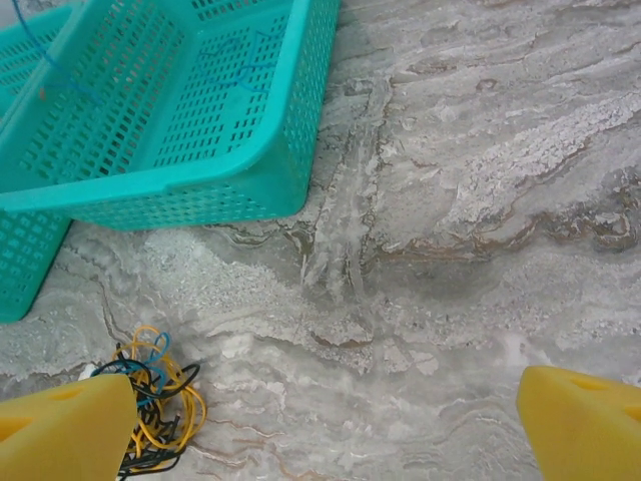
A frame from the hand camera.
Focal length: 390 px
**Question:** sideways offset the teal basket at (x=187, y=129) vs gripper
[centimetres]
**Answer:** Maybe 13.6 cm left.

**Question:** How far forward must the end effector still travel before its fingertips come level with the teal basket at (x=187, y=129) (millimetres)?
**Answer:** Roughly 339 mm.

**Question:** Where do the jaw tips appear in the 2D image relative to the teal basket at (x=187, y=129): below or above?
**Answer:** In the 2D image, the jaw tips are below the teal basket at (x=187, y=129).

